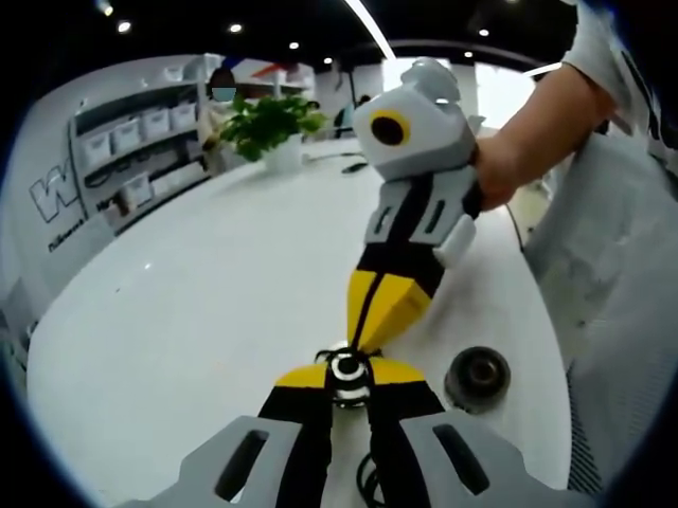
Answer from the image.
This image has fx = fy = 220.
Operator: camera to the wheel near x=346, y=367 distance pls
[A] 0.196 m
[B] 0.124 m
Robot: [B] 0.124 m
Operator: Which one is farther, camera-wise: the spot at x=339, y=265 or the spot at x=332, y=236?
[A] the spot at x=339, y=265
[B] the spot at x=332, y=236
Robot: [B] the spot at x=332, y=236
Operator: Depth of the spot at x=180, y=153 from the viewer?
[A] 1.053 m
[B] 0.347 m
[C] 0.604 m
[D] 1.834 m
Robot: [D] 1.834 m
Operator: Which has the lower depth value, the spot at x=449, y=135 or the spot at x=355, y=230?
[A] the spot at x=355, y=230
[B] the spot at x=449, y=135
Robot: [B] the spot at x=449, y=135
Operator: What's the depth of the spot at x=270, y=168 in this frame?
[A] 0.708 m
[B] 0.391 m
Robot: [A] 0.708 m
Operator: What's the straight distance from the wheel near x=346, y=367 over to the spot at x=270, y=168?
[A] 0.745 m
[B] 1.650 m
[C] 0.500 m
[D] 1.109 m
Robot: [A] 0.745 m
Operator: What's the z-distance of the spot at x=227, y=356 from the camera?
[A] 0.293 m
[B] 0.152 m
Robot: [B] 0.152 m
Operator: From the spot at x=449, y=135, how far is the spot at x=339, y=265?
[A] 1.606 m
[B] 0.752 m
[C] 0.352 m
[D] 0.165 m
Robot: [D] 0.165 m
